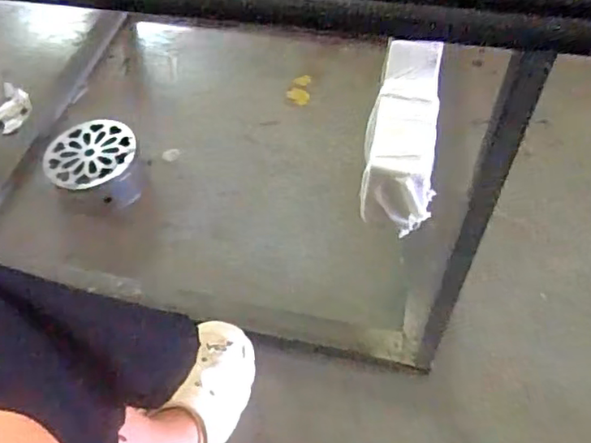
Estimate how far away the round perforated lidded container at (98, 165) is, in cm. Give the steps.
Endpoints: (42, 165), (141, 165)
Physical span: about 14.9 cm
Span in pixels = 141 - 42 = 99 px
Focal length: about 590 px
Distance from the camera = focal length * physical span / span in pixels = 590 * 14.9 / 99 = 88.8 cm
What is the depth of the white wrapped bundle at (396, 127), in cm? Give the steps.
Endpoints: (409, 40), (399, 237)
Physical span: about 8.3 cm
Span in pixels = sqrt((409 - 399)^2 + (237 - 40)^2) = 197 px
Distance from the camera = focal length * physical span / span in pixels = 590 * 8.3 / 197 = 24.9 cm
